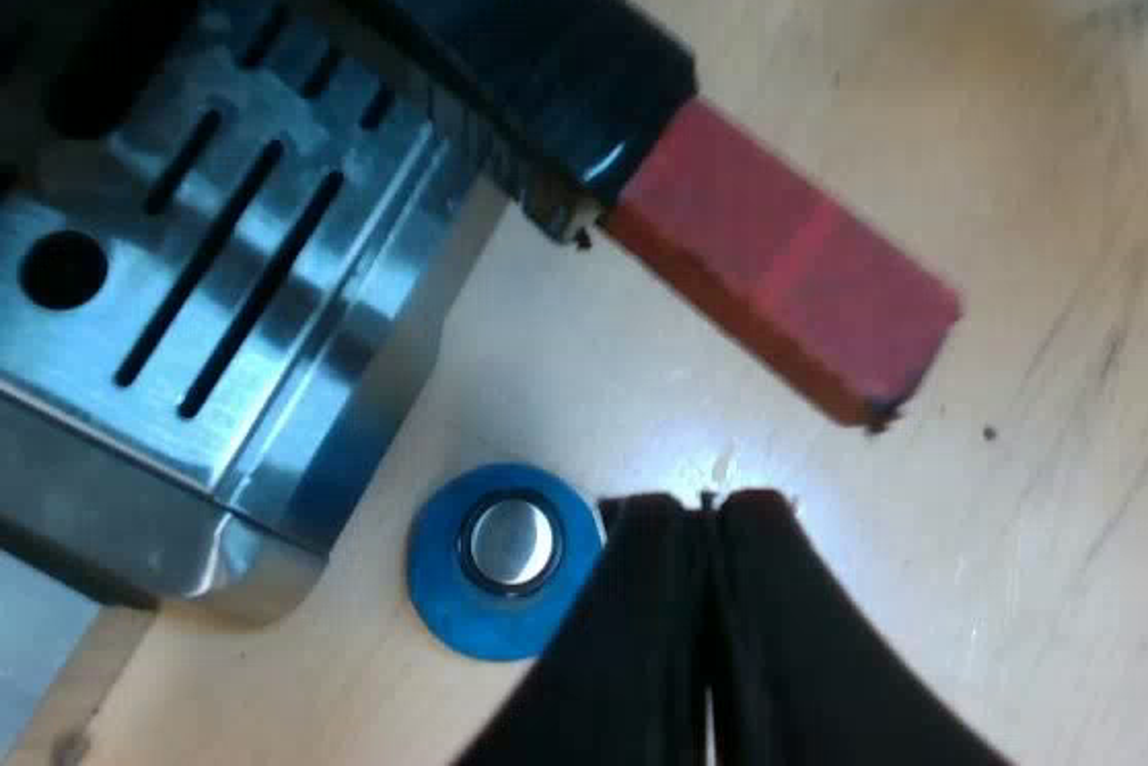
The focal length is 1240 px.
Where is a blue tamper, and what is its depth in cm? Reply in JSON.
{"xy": [505, 556], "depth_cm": 26.9}
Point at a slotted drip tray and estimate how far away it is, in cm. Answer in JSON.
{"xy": [227, 252], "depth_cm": 28.9}
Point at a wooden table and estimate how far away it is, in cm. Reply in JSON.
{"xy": [1070, 87], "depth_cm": 39.6}
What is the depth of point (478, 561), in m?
0.269
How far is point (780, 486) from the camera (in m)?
0.350
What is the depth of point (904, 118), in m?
0.384
